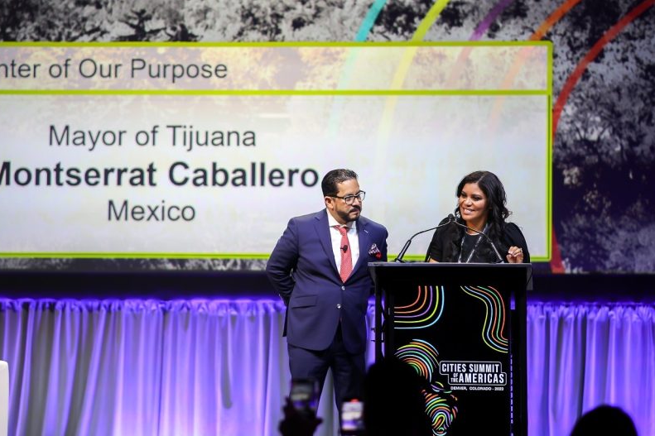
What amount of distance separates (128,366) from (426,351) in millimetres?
5979

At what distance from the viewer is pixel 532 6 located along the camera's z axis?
43.7 ft

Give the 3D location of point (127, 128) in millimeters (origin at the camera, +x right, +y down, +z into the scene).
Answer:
(-1190, -533, 13572)

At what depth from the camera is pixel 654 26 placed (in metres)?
13.2

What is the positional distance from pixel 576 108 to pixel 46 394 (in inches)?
147

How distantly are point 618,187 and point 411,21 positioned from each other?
1552 mm

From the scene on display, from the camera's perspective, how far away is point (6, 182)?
44.7ft

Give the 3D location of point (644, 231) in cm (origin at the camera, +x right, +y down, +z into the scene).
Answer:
(184, 8, 1317)

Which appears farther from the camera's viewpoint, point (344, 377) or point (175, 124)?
point (175, 124)

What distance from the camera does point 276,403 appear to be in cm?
1387

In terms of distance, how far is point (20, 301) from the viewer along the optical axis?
14023 mm

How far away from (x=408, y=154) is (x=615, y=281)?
1.42 meters

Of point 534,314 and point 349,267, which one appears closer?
point 349,267

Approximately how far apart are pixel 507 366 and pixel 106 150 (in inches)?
226

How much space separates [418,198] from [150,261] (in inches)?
64.6

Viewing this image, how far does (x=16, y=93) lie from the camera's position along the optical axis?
1366 centimetres

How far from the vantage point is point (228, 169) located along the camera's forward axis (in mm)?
13536

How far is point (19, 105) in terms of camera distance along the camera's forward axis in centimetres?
1366

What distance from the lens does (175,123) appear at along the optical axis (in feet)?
44.5

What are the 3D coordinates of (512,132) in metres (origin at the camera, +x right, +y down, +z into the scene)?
(1.09, -0.50, 13.33)

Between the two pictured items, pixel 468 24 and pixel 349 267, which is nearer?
pixel 349 267
